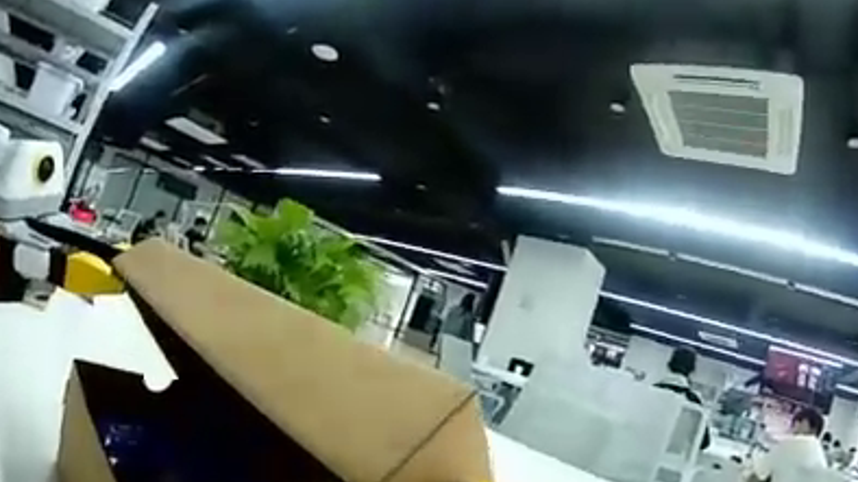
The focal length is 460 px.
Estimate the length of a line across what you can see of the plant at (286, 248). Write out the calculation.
Real size ≈ 32.4 cm
Opposite edges: (230, 220), (374, 292)
Apparent size = √((374 - 230)² + (292 - 220)²) = 161 px
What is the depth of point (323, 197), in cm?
567.6
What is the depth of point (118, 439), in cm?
27.0
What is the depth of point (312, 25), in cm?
298.4
